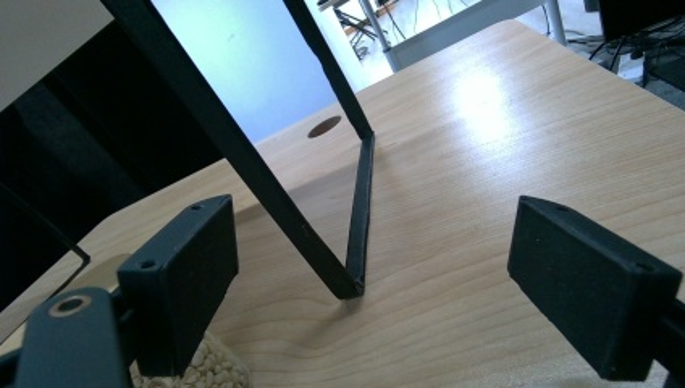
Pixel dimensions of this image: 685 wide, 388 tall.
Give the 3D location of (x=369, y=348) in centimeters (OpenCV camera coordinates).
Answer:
(1.2, 6.7, 15.3)

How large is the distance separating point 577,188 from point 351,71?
2.022 metres

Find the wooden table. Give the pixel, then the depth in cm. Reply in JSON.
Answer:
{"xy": [500, 170], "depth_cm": 20.5}

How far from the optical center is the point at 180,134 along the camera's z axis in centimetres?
161.9

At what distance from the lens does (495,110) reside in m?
0.263

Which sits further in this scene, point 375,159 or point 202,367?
point 375,159

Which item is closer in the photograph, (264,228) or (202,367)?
(202,367)

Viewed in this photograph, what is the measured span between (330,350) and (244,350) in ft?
0.190

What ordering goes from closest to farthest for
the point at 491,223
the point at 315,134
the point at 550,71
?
the point at 491,223, the point at 550,71, the point at 315,134

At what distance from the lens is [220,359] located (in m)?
0.162

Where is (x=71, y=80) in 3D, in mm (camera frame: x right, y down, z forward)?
(-1056, -450, 1366)

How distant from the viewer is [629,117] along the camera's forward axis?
18.6 cm

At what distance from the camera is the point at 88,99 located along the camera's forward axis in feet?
4.591

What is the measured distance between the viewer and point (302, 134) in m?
0.470

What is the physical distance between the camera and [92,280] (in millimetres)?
411

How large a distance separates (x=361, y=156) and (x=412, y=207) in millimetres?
108

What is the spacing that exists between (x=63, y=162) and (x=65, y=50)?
1397mm

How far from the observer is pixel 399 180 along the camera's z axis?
252 mm
